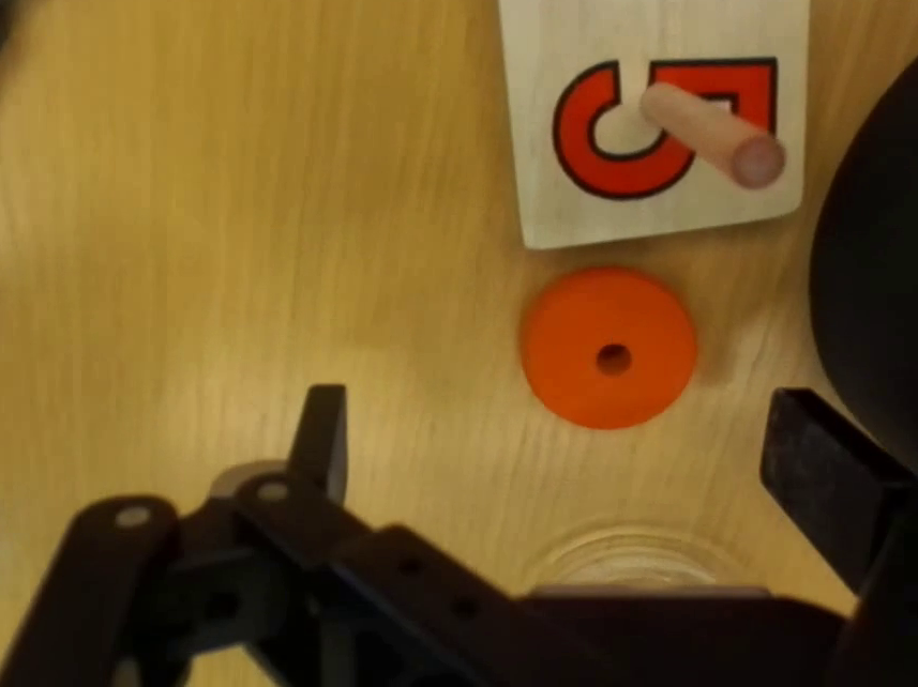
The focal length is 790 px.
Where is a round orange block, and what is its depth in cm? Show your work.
Position in the image: (608, 340)
Edge pixels: (522, 348), (695, 348)
Apparent size = 695 - 522 = 173 px
Physical size ≈ 3.6 cm
Depth = focal length × physical size / apparent size = 790 × 3.6 / 173 = 16.4 cm
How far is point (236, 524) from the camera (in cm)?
11.2
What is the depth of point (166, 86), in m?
0.156
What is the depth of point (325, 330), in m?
0.175
